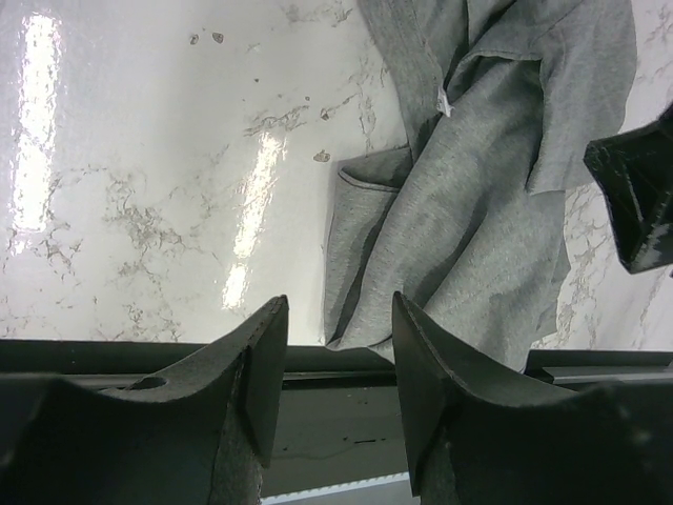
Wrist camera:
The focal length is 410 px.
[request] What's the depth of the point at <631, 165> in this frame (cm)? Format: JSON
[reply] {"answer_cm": 18.1}
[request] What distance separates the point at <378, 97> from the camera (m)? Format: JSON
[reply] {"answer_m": 0.255}
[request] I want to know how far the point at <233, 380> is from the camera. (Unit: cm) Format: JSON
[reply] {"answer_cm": 7.8}
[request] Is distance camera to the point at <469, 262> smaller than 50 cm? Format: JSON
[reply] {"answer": true}
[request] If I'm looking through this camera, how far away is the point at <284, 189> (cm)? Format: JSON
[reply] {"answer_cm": 25.5}
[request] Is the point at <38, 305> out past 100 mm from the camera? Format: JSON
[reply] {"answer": true}
